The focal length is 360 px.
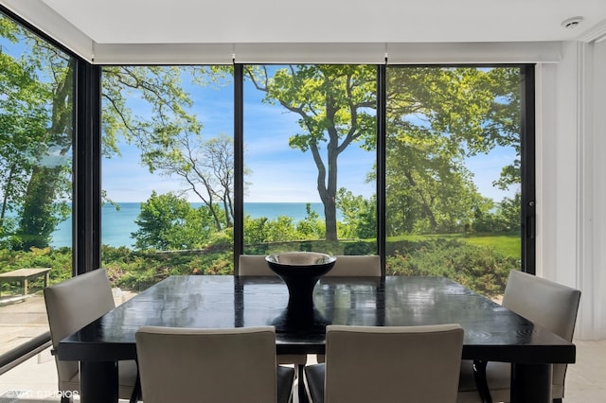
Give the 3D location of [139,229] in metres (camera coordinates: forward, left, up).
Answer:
(3.33, 1.52, -0.26)

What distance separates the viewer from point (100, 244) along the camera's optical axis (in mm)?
3336

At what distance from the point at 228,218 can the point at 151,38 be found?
1.60 metres

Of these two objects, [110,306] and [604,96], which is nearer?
[110,306]

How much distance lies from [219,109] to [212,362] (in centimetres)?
269

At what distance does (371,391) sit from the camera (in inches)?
39.9

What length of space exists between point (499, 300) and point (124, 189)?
3.61 metres

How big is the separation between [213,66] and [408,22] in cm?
173

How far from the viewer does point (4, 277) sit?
2.37 metres

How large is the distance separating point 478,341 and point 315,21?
2.30 metres

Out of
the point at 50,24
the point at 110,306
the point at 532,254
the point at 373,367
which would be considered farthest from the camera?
the point at 532,254

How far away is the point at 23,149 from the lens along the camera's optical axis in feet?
8.25

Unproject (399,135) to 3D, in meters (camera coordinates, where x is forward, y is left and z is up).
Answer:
(3.24, -0.87, 0.60)

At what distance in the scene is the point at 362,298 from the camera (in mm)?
1669

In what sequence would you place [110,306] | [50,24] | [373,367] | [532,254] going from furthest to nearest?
[532,254] > [50,24] > [110,306] > [373,367]

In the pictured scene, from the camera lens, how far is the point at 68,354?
44.8 inches

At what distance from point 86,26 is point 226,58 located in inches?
40.8

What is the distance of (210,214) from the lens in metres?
3.29

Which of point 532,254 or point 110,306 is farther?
point 532,254

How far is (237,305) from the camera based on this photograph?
1564 millimetres

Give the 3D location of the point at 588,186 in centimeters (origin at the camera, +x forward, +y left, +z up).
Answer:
(291, -232, 12)

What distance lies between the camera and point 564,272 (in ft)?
9.94
